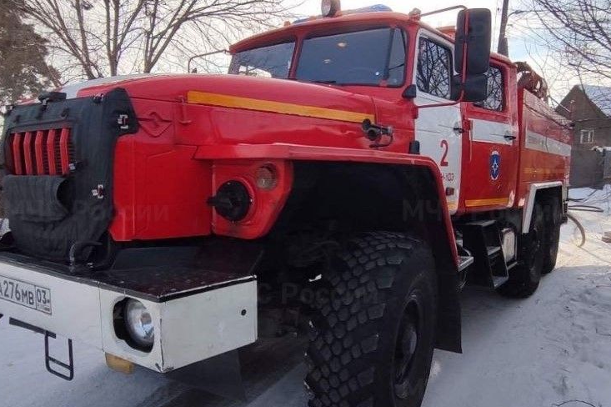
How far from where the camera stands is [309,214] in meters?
2.84

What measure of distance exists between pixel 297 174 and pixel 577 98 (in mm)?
5074

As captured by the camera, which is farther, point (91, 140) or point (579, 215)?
point (579, 215)

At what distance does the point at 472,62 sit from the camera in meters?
2.90

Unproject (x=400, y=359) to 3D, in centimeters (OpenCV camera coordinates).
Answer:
(52, 84, 280)

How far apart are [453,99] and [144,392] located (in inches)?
109

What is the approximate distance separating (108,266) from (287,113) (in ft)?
3.51

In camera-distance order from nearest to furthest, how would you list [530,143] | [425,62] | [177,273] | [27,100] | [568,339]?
1. [177,273]
2. [27,100]
3. [425,62]
4. [568,339]
5. [530,143]

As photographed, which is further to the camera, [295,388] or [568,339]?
[568,339]

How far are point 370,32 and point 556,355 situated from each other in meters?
2.75

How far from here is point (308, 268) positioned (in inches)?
115

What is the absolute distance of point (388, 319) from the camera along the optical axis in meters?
2.43

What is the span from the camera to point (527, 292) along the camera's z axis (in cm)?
539

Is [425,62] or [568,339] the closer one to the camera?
[425,62]

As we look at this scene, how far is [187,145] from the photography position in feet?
7.56

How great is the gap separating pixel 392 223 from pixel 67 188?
5.69 ft

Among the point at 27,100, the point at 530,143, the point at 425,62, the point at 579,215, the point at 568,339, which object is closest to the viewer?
the point at 27,100

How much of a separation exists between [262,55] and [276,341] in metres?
2.25

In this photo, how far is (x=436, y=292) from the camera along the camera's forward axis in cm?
296

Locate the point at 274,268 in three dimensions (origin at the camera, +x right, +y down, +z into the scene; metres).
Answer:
(-0.16, 0.33, 2.68)

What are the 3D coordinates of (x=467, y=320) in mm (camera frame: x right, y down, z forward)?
(1517, 1090, 4785)

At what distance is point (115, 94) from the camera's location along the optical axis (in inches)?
84.9

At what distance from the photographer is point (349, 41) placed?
3426mm
